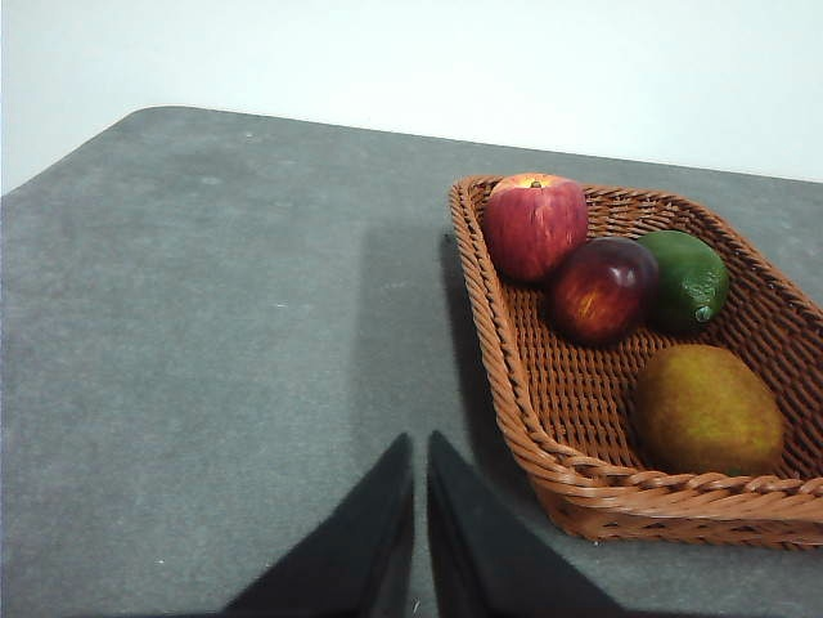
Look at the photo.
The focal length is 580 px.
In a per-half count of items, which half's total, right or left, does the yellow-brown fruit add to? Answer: right
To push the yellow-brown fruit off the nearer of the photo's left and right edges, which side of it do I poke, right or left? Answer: left
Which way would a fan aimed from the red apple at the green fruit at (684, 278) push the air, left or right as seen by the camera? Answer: right
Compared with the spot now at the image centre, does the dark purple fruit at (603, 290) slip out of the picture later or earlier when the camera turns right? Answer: later
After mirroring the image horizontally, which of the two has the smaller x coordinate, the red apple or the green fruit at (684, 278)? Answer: the green fruit
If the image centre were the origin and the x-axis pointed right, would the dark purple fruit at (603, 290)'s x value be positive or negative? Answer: positive
